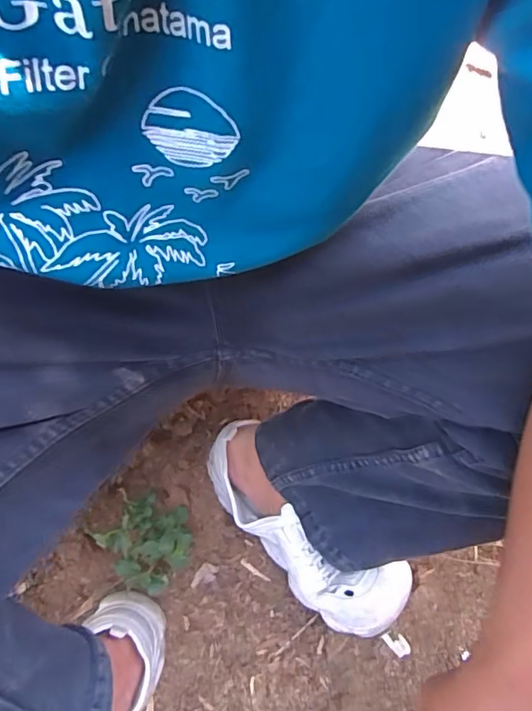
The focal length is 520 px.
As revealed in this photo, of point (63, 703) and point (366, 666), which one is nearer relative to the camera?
point (63, 703)

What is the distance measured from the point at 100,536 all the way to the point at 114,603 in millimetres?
83

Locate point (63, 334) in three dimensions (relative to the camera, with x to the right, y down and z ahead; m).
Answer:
(-0.111, -0.011, 0.282)

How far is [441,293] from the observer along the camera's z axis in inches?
11.75

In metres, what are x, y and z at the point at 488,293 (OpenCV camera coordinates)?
(0.121, -0.033, 0.287)

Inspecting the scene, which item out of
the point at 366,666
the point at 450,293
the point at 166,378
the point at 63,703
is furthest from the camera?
the point at 366,666

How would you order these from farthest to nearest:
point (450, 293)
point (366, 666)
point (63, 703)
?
1. point (366, 666)
2. point (63, 703)
3. point (450, 293)

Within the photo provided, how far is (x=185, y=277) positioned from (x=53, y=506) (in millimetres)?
157

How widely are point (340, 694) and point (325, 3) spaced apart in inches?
21.67

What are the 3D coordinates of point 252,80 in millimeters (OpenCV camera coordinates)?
(-5, -96, 190)

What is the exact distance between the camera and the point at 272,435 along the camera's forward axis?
1.594 ft

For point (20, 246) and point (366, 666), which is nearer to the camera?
point (20, 246)

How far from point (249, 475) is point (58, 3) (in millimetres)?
421

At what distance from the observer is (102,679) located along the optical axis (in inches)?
17.10

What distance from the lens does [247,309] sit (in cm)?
31.2

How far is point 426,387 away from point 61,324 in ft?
0.695

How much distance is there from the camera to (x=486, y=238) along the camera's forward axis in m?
0.296

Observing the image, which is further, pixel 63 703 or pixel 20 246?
pixel 63 703

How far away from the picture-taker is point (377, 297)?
1.007 ft

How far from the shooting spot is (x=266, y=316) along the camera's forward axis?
31.3cm

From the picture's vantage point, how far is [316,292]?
0.310 metres

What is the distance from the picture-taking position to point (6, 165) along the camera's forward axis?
0.688 feet

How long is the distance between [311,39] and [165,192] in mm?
87
